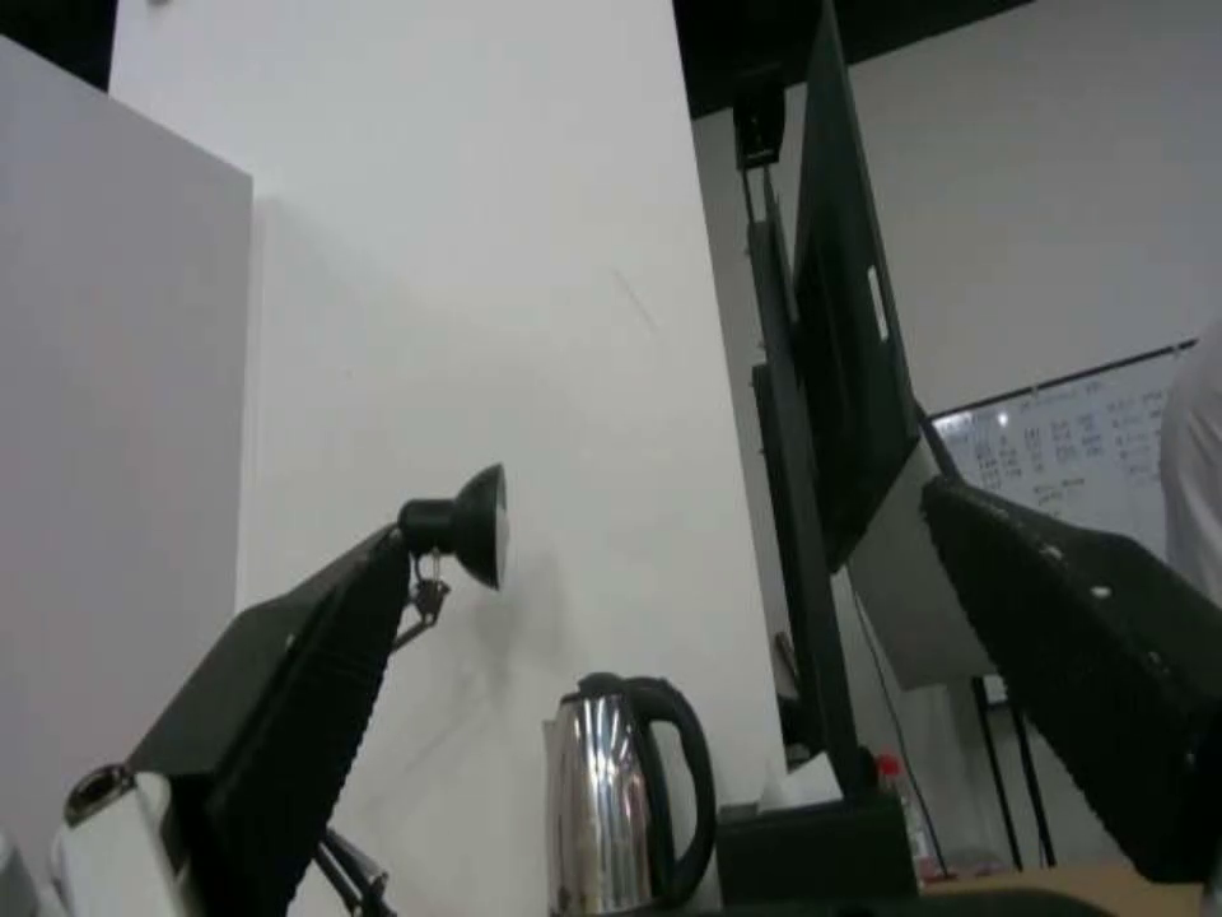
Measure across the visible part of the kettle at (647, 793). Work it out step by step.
Real size: about 20.1 cm
Edges: (546, 795), (712, 793)
Size in the image = sqrt((712 - 546)^2 + (795 - 793)^2) = 166 px
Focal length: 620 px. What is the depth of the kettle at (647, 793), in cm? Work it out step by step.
Distance from the camera = focal length * real size / size in the image = 620 * 20.1 / 166 = 75.1 cm
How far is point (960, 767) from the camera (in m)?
2.472
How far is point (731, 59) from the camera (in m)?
2.851
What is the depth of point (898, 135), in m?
2.736
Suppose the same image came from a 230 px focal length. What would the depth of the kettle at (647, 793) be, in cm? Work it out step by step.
Distance from the camera = focal length * real size / size in the image = 230 * 20.1 / 166 = 27.8 cm
